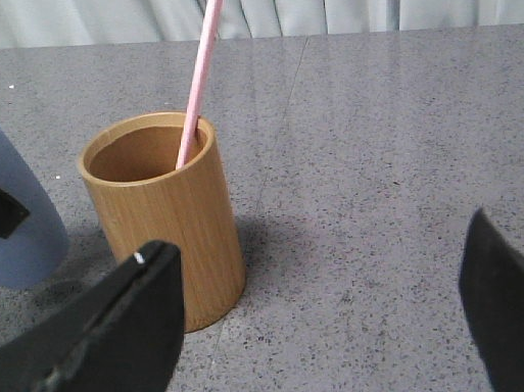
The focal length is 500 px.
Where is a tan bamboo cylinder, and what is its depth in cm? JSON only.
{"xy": [146, 200], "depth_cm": 28.1}
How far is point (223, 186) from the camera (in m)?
0.32
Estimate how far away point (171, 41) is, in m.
0.81
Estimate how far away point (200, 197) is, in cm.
29.8
